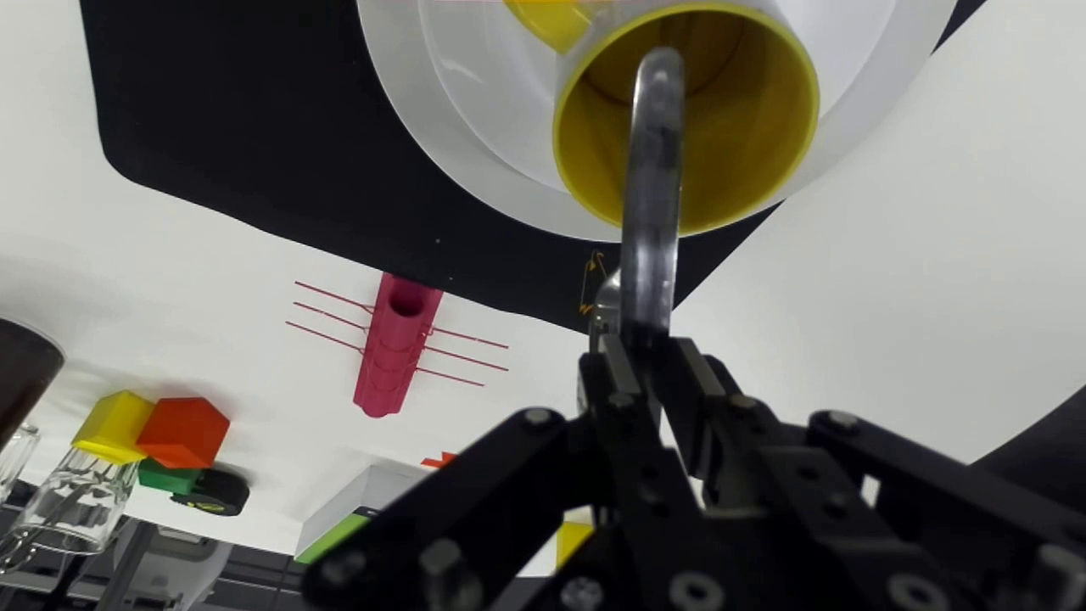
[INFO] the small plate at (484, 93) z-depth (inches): 11
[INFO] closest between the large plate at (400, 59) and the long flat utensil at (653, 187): long flat utensil
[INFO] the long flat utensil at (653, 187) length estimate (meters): 0.08
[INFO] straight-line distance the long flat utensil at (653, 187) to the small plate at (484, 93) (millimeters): 144
